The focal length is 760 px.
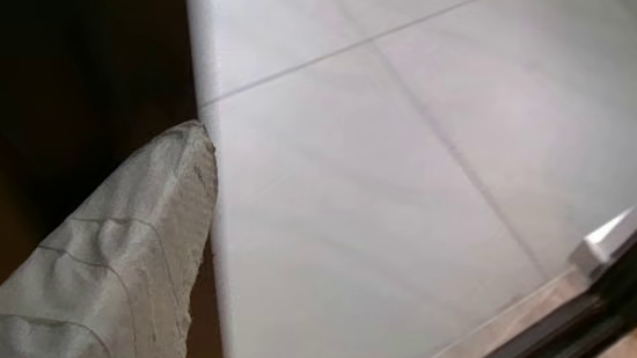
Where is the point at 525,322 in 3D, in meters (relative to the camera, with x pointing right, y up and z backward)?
(0.348, -0.243, -1.226)

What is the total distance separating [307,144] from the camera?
1.36 m

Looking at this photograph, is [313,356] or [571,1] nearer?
[313,356]

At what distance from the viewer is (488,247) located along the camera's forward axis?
50.99 inches

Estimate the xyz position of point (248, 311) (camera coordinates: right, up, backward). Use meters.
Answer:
(-0.105, -0.209, -1.214)

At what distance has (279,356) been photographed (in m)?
1.18

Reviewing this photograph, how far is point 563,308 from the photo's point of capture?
122.6cm

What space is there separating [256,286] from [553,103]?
68.8 centimetres

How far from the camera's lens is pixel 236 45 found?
145.2cm

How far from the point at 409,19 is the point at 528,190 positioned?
43.7 centimetres

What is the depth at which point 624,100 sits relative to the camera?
1481mm

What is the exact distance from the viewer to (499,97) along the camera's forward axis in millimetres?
1454

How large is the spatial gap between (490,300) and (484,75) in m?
0.47

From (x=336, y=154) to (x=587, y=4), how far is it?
0.70 meters

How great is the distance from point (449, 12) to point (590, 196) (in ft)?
1.59

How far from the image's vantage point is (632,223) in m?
1.10

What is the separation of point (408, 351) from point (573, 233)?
0.39 m

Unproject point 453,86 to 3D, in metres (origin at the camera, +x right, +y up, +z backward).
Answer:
(0.266, 0.180, -1.456)

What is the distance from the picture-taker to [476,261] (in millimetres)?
1280
